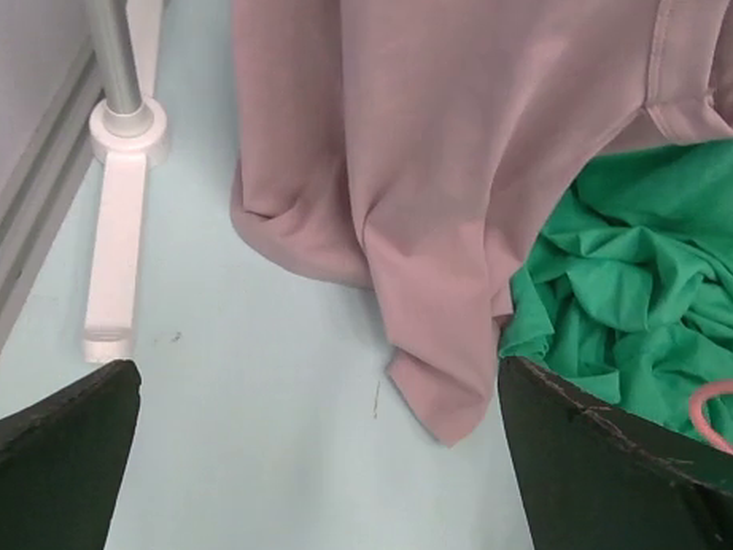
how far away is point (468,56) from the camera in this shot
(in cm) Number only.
30.5
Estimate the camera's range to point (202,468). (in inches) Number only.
14.5
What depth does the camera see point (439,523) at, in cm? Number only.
37.9
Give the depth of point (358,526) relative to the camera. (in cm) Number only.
36.9
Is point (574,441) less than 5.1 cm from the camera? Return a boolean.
False
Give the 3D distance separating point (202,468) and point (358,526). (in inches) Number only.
4.0
